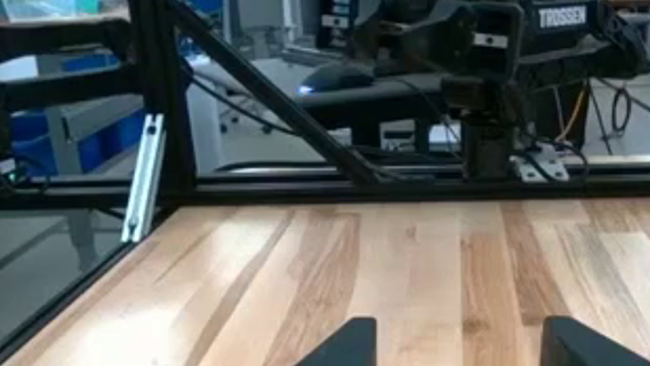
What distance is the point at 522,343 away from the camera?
1.474ft

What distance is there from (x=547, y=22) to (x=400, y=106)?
0.47m

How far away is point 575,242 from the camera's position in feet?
2.00

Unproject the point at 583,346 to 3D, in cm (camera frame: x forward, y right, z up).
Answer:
(8.7, 3.5, -2.2)

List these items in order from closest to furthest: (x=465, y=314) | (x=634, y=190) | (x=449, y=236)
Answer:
(x=465, y=314) < (x=449, y=236) < (x=634, y=190)

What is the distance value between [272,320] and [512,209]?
1.057 ft

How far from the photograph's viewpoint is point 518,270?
56.3 cm

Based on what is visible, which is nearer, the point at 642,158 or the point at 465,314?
the point at 465,314

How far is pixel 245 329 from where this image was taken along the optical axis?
1.659 ft

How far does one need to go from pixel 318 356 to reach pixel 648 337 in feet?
1.39

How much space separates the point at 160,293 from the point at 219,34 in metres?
0.33

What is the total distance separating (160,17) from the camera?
29.93 inches

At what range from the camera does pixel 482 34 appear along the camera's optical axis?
1.865ft

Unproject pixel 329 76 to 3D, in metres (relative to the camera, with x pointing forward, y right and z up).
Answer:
(1.217, 0.012, 0.184)

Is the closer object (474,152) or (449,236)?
(449,236)

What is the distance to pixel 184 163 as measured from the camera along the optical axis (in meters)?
0.81

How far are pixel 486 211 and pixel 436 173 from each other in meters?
0.11

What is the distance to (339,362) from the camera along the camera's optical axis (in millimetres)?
86

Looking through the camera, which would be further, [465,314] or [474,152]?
[474,152]

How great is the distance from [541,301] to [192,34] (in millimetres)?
483

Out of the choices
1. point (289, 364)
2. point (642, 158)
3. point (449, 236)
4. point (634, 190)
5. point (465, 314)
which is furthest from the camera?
point (642, 158)

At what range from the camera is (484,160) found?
751 millimetres

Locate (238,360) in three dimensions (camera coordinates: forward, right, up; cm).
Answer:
(46.2, -5.7, -12.1)
